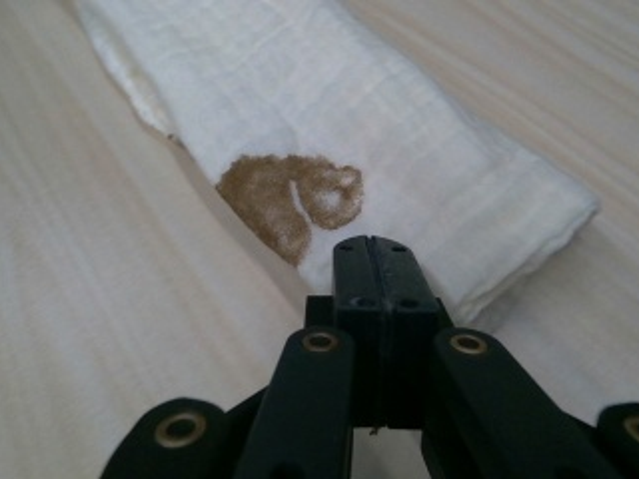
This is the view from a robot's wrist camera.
Pixel 108,96 sits 16.3 centimetres from the camera.
Of pixel 128,50 and pixel 98,268, the more remote from the camera is pixel 128,50.
Between pixel 98,268 and pixel 92,166, the distance is 3.9 centimetres.
From where the picture was taken, pixel 216,290 is about 12.5 centimetres away.
Comparing pixel 556,120 with pixel 548,366, the nearer to the camera is pixel 548,366.
Pixel 92,166 sits 14.9 centimetres from the camera.
